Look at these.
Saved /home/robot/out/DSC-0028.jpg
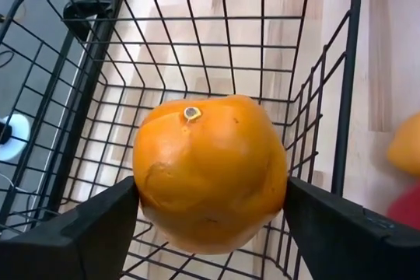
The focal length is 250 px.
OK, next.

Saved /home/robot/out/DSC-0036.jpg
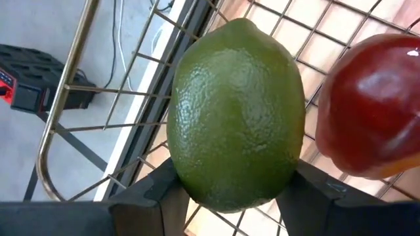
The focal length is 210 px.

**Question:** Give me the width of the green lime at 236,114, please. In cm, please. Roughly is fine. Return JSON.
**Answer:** {"result_cm": 5}

